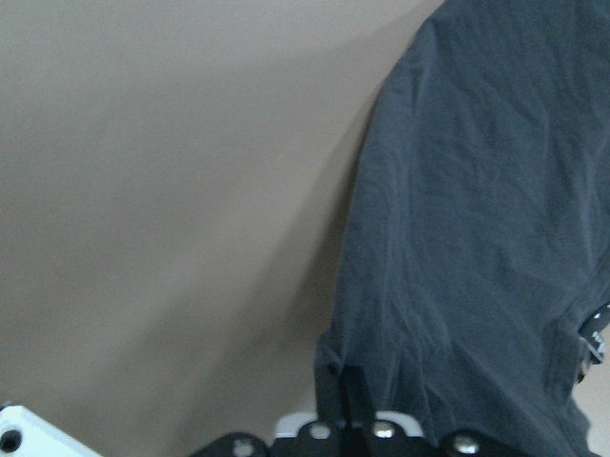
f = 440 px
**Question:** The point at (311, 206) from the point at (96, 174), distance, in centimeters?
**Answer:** 9.2

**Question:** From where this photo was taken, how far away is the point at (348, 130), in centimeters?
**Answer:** 22.1

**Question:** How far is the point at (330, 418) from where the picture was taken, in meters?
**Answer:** 0.121

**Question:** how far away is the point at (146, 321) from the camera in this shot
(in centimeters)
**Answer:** 17.4

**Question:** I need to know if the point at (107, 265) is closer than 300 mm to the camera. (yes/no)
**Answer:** Yes

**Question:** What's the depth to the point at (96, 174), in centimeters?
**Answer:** 16.8

